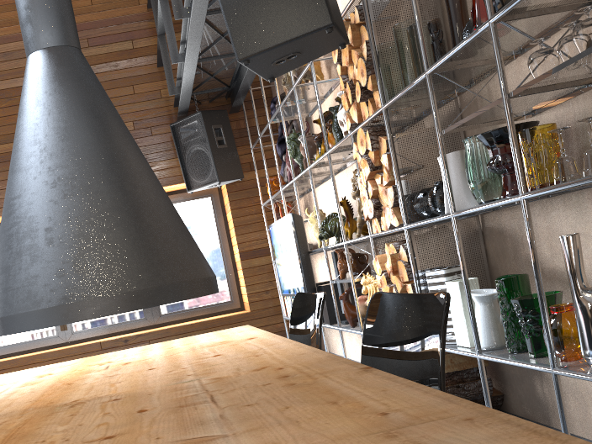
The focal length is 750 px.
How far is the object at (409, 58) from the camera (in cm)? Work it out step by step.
Edges: (401, 23), (412, 81)
True span ≈ 26.9 cm
Span in pixels = √((412 - 401)² + (81 - 23)²) = 59 px
Distance = focal length × true span / span in pixels = 750 × 26.9 / 59 = 341.9 cm
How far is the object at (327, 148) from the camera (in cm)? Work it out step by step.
Edges: (311, 161), (340, 142)
True span ≈ 23.3 cm
Span in pixels = √((340 - 311)² + (161 - 142)²) = 35 px
Distance = focal length × true span / span in pixels = 750 × 23.3 / 35 = 499.3 cm
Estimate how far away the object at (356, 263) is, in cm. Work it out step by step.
Edges: (336, 264), (368, 264)
True span ≈ 21.6 cm
Span in pixels = 368 - 336 = 32 px
Distance = focal length × true span / span in pixels = 750 × 21.6 / 32 = 506.3 cm
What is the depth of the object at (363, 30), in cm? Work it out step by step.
Edges: (348, 39), (394, 37)
True span ≈ 22.4 cm
Span in pixels = √((394 - 348)² + (39 - 37)²) = 46 px
Distance = focal length × true span / span in pixels = 750 × 22.4 / 46 = 365.2 cm
